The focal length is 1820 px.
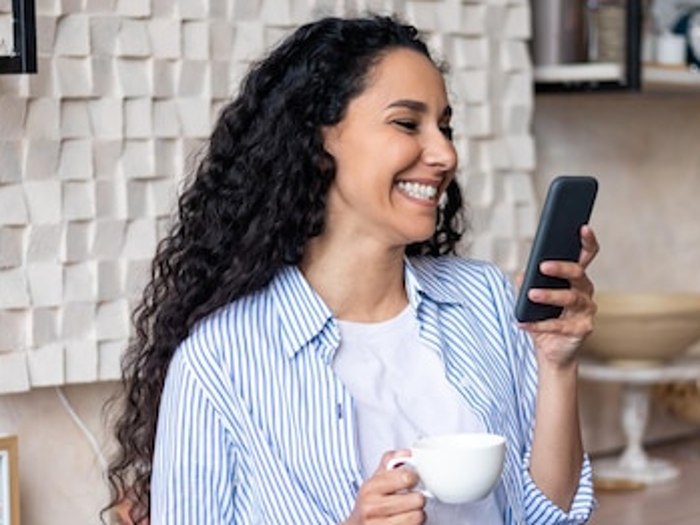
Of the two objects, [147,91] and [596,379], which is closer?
[147,91]

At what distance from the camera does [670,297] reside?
306cm

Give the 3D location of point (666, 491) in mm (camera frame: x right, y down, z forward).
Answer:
(497, 360, 2835)

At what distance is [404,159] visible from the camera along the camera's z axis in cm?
183

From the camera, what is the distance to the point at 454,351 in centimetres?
194

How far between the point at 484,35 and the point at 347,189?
94 cm

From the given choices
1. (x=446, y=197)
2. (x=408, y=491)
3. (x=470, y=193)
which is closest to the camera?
(x=408, y=491)

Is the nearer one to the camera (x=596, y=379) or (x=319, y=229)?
(x=319, y=229)

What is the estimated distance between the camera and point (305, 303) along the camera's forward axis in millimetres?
1872

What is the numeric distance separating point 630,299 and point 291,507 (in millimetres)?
1369

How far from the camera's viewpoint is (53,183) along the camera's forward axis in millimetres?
2231

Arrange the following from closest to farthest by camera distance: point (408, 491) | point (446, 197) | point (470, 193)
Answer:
point (408, 491) < point (446, 197) < point (470, 193)

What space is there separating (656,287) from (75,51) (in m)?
1.35

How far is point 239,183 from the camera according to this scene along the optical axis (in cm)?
191

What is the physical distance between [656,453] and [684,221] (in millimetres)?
434

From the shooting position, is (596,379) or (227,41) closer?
(227,41)

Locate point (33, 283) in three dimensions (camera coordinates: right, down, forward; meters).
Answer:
(-0.39, 0.03, 2.22)

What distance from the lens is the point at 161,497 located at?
182cm

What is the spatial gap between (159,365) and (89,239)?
39 cm

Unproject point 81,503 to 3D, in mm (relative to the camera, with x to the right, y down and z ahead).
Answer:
(-354, 318, 2386)

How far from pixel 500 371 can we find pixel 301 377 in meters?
0.26

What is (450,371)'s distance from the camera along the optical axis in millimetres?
1914

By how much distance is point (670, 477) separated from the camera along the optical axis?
2.93 m
